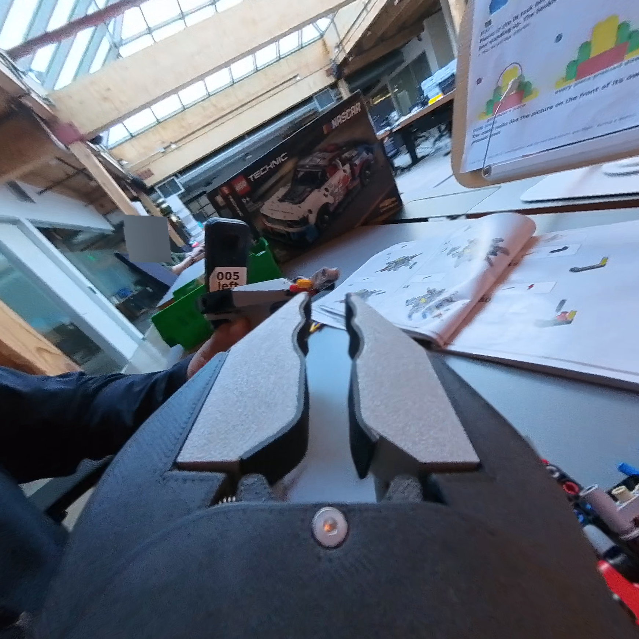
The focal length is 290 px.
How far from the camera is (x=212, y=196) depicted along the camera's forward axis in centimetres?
79.8

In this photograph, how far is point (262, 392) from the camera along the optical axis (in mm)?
81

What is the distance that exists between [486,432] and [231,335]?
0.208 meters

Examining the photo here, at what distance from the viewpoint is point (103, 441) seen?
0.348 m

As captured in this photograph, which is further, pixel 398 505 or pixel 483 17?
pixel 483 17

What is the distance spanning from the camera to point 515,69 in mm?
329

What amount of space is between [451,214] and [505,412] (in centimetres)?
43.4

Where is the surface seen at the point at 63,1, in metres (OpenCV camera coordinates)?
(-3.328, -4.134, 4.033)

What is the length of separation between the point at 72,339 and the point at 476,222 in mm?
5273

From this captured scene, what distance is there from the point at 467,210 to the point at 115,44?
268.43 inches

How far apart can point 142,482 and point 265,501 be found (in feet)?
0.085

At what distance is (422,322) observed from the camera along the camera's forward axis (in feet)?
0.913

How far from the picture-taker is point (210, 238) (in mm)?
305

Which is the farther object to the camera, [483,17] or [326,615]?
[483,17]

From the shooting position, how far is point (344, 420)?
249 millimetres

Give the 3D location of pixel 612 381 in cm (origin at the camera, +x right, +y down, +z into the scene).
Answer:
(16.7, 3.6, 16.2)

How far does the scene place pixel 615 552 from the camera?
98 mm

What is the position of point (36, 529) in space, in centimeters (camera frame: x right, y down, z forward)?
(-26.2, 19.5, 27.9)

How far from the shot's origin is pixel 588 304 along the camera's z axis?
21.0 centimetres

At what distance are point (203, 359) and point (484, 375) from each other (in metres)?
0.238
